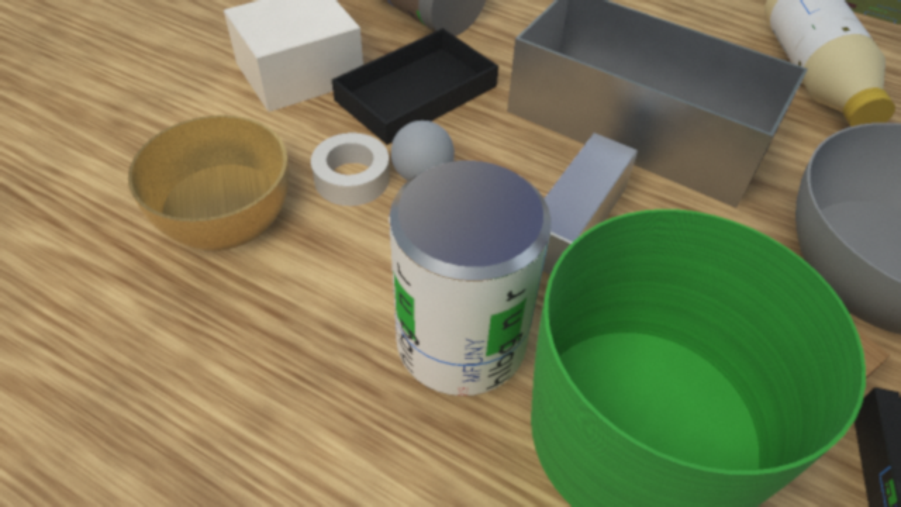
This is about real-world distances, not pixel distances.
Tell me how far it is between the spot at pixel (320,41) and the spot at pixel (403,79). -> Roughly 3.0in.
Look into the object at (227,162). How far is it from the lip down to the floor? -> Roughly 1.4in.
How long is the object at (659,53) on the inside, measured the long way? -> Roughly 6.9in.
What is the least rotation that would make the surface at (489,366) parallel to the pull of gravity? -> Roughly 0 deg.
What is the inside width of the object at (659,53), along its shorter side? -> Roughly 3.1in.
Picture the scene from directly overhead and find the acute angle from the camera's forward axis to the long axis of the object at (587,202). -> Roughly 30 deg.
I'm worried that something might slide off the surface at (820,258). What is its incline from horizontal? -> Roughly 73 deg.
